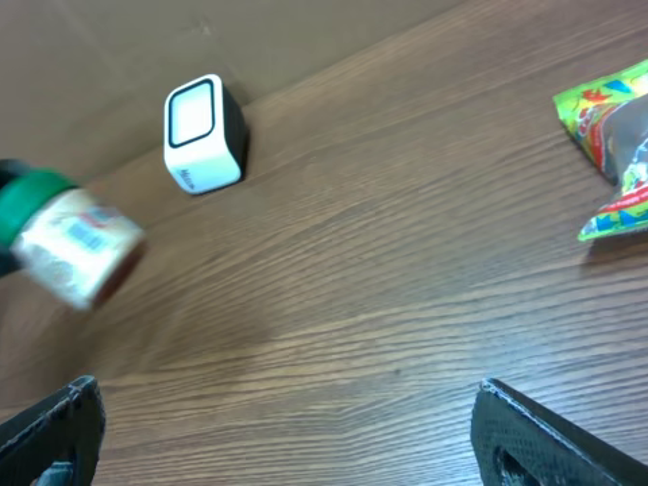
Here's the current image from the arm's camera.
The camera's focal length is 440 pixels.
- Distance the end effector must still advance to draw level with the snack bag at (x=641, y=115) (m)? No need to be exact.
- 0.22 m
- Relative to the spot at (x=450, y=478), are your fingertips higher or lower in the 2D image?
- higher
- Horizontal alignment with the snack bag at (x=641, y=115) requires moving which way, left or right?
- right
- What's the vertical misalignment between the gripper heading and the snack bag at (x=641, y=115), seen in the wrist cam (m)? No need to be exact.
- 0.03 m up
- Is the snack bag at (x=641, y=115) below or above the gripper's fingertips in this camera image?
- above
